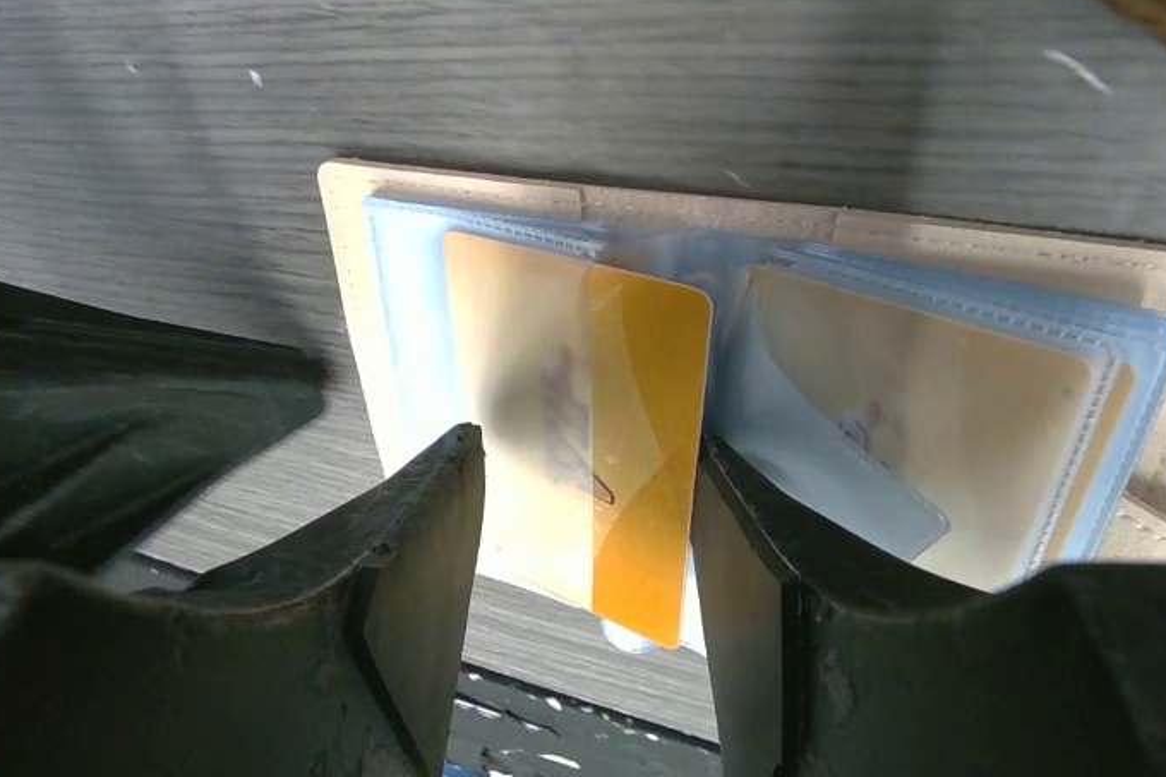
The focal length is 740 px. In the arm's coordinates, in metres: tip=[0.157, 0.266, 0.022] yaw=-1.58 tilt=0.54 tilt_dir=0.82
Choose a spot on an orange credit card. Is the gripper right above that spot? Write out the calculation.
Orange credit card: at (582, 335)
Where the gripper would land: (583, 452)
Gap right in the picture ≈ 0.000 m
Gap up in the picture ≈ 0.027 m
Picture right, in the arm's axes = (cos(yaw), sin(yaw)) = (cos(-1.58), sin(-1.58)) = (-0.009, -1.000)
Picture up, in the arm's axes = (-sin(yaw), cos(yaw)) = (1.000, -0.009)
Move = gap right · picture right + gap up · picture up = 0.000 · (-0.009, -1.000) + 0.027 · (1.000, -0.009) = (0.027, 0.000) m
New position = tip + move = (0.157, 0.266) + (0.027, 0.000) = (0.184, 0.266) m
Length of the move = √(0.027² + 0.000²) = 0.027 m
Lined up (within 0.02 m)? 0.027 ≥ 0.02, so no
